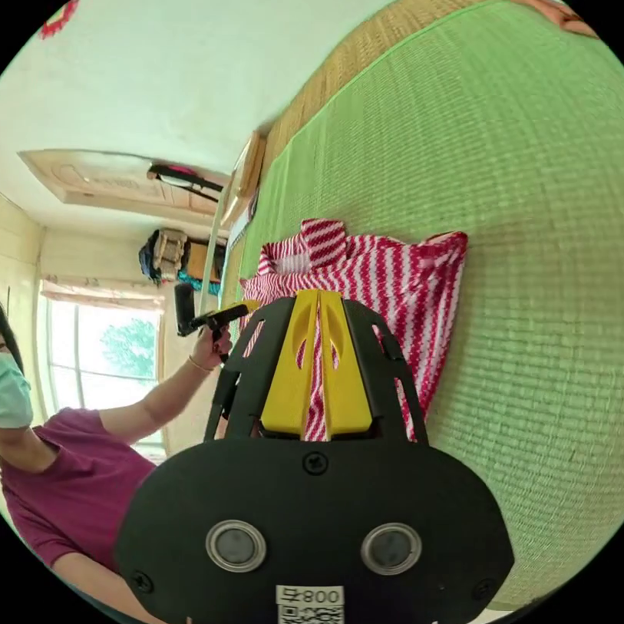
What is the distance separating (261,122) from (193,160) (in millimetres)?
536

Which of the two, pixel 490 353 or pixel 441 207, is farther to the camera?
pixel 441 207

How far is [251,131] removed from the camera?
746mm

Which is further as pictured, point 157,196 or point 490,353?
point 157,196

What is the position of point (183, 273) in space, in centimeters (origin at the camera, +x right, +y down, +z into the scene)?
(-149.2, -42.4, 221.7)

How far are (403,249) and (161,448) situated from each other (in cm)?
470.6

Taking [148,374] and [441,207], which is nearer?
[441,207]

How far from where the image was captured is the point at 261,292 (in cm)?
51.4

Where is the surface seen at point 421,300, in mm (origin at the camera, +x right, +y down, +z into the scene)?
(96, -9, 174)

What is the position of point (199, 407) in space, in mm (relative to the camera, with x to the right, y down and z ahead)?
(-1848, 1583, 3120)

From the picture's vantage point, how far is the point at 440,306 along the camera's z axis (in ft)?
0.531

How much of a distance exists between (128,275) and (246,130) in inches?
111.38

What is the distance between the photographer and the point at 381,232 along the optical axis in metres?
0.234

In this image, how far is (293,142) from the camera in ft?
1.597

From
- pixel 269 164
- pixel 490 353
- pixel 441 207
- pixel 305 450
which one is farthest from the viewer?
pixel 269 164

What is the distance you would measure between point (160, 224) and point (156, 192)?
62.5cm

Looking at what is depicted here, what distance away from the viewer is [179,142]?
2.526ft

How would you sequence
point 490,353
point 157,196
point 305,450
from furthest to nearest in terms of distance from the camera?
point 157,196 > point 490,353 > point 305,450

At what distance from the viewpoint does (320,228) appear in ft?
0.977

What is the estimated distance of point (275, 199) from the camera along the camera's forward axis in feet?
1.821

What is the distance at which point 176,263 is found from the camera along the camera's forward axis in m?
2.062

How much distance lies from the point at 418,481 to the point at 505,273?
16.1 centimetres

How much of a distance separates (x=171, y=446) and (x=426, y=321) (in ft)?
14.740
